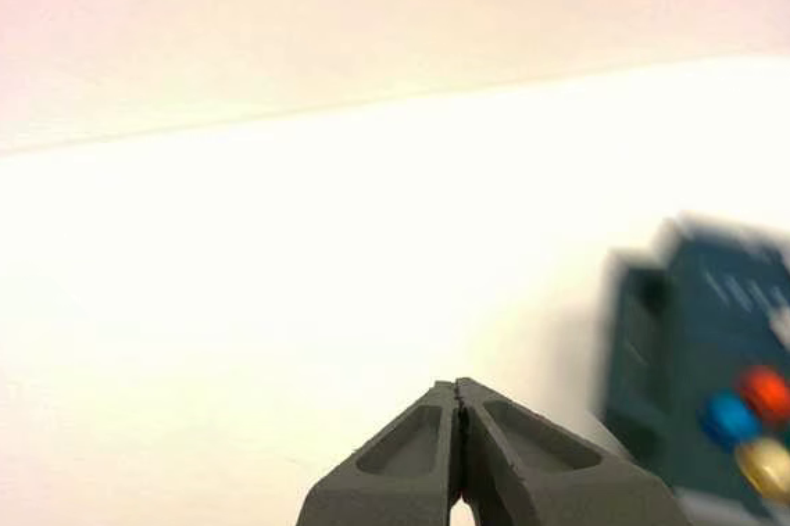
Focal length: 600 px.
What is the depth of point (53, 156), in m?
0.544
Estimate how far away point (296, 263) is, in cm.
48.7
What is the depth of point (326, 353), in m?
0.442
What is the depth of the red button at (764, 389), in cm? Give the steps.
Actual span ≈ 3.7 cm
Edge pixels: (747, 370), (789, 419)
Span in the image = √((789 − 747)² + (419 − 370)²) = 65 px
Distance from the camera = focal length × actual span / span in the image = 600 × 3.7 / 65 = 34.2 cm
